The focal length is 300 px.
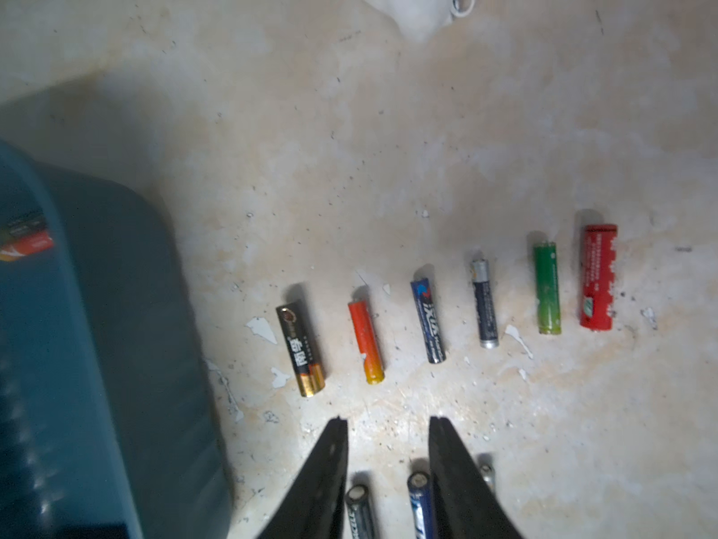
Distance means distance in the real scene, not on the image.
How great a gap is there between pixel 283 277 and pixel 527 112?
0.504 ft

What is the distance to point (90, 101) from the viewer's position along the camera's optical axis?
0.191 metres

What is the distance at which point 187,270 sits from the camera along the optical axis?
18.9 cm

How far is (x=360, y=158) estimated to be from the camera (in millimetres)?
165

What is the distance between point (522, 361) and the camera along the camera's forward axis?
0.158 m

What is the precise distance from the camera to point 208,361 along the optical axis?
191mm

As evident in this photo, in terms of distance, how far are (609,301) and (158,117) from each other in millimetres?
261

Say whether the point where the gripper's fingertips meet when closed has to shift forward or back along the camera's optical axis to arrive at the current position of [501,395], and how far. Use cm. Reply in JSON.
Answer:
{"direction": "forward", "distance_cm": 6.6}

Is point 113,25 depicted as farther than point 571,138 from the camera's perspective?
Yes

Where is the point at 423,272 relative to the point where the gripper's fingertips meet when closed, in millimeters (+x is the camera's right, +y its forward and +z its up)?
(26, 69, 48)

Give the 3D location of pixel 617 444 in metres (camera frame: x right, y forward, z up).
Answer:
(0.136, 0.153, -0.085)

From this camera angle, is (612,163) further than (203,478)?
No

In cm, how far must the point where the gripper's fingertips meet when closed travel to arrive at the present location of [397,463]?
9.7

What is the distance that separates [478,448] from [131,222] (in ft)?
0.727

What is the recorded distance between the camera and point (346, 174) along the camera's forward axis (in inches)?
6.57

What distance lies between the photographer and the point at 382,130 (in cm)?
16.2

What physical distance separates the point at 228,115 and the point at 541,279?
0.190m

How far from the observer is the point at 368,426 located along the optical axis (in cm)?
17.6

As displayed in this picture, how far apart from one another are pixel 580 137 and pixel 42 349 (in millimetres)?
339

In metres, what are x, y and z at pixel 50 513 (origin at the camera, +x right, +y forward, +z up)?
(-0.201, 0.211, -0.148)

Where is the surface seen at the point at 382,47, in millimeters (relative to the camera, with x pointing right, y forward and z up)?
(13, 158, 110)

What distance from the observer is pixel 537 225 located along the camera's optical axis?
0.496 ft

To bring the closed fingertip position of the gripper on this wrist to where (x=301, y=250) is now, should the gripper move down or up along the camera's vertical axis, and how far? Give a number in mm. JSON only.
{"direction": "up", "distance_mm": 60}

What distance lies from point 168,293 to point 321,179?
10.8 cm

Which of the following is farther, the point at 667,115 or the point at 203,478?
the point at 203,478
